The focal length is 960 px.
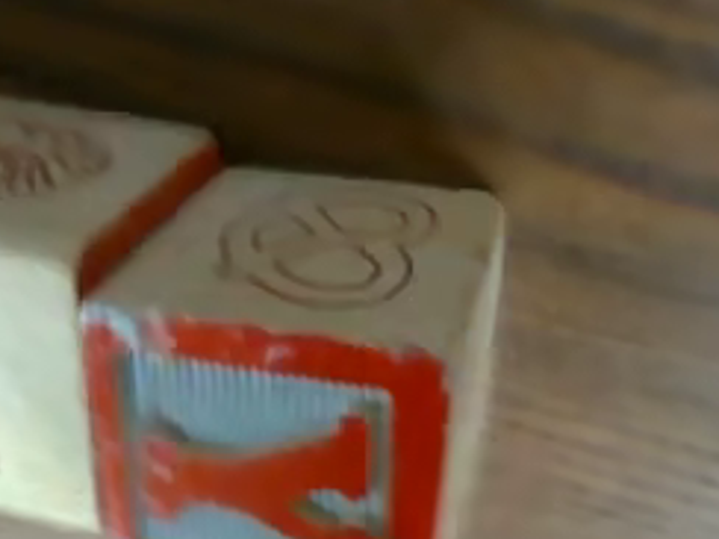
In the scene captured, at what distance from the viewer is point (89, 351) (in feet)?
0.25

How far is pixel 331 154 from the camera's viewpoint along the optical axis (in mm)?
97

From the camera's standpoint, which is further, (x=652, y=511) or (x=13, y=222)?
(x=652, y=511)

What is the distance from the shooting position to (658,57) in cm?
8.5

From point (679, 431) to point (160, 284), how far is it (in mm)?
57

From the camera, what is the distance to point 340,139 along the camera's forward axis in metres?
0.10

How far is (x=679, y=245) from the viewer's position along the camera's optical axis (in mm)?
92

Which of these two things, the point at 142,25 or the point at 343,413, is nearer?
the point at 343,413

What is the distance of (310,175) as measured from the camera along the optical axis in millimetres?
98

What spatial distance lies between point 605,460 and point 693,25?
0.05 meters

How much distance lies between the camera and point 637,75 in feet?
0.28

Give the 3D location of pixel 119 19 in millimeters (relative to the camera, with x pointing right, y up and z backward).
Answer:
(-24, 25, -96)

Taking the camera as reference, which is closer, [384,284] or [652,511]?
[384,284]

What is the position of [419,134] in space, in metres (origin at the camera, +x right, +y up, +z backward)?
(0.006, 0.013, -0.093)

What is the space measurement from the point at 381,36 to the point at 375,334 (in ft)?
0.10

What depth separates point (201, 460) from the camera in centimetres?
7.9

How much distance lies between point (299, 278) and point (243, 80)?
26 millimetres

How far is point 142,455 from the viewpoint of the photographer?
0.08 metres

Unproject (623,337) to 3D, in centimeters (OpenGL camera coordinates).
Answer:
(2.7, -0.7, -9.7)
